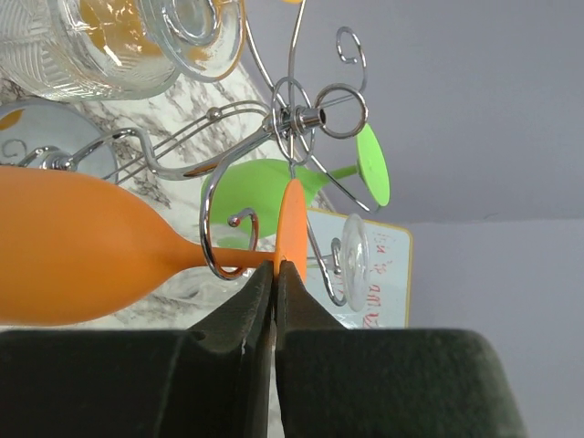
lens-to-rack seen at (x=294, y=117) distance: 22.8 centimetres
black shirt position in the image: No black shirt visible
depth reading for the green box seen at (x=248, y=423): Not found
